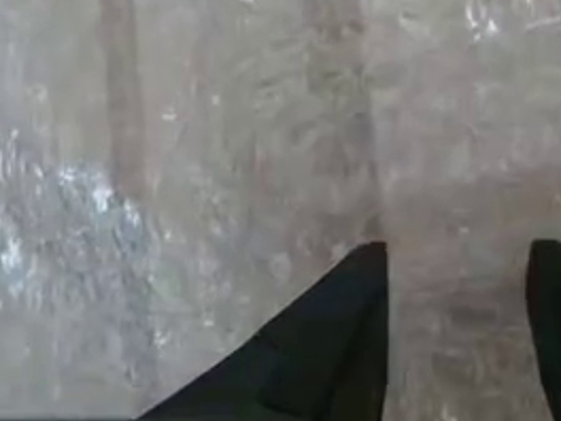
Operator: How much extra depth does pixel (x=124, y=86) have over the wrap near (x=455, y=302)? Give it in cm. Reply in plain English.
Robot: Pixel (x=124, y=86) is farther by 2.3 cm.
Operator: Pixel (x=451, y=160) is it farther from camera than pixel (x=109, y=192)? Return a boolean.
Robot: False
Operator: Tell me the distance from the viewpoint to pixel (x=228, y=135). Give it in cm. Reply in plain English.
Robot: I'd estimate 12.7 cm.
